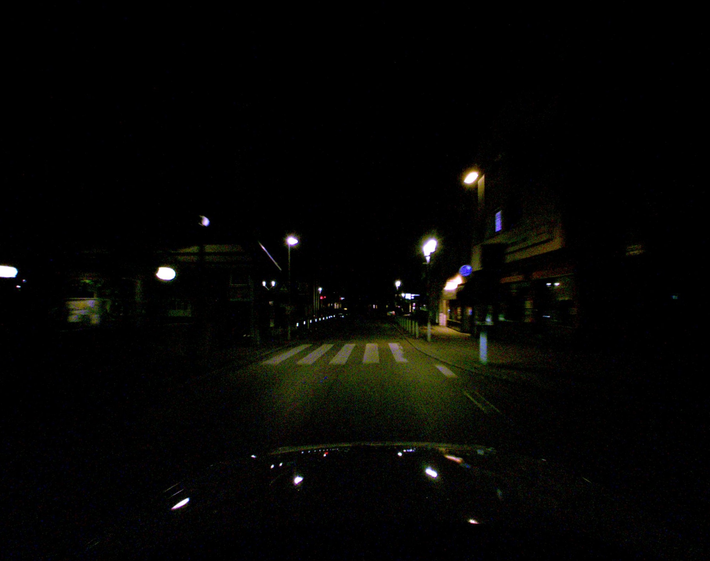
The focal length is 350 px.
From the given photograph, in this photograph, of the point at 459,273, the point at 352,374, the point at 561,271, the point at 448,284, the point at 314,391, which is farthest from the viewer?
the point at 448,284

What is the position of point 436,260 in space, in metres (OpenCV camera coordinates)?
(8.66, -2.11, 37.00)

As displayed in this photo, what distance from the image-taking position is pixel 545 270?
13.1 metres

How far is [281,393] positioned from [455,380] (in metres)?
3.57

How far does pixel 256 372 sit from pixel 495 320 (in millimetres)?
13079

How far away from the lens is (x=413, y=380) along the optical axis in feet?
24.2

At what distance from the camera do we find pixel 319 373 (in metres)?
8.54

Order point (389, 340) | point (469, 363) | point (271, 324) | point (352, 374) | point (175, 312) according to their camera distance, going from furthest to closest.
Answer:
point (175, 312), point (271, 324), point (389, 340), point (469, 363), point (352, 374)

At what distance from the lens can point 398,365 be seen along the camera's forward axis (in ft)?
30.8

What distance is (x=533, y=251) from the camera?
1203 cm

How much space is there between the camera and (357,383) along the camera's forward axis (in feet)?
23.5

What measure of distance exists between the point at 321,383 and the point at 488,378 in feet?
11.9

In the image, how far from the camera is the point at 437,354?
36.9 ft

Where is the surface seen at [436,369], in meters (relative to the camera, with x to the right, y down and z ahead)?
(2.07, 2.22, 8.67)

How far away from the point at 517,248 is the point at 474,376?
23.4 feet

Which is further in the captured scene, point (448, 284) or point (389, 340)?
point (448, 284)

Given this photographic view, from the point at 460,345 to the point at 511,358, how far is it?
12.4 feet

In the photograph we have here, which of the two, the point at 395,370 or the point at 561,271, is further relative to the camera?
the point at 561,271

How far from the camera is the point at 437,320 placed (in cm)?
3467

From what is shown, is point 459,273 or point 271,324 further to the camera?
point 459,273

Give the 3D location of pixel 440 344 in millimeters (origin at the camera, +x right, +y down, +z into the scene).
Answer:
(3559, 2630, 14285)

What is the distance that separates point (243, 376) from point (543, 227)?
1004 centimetres

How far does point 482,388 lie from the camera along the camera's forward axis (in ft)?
21.1
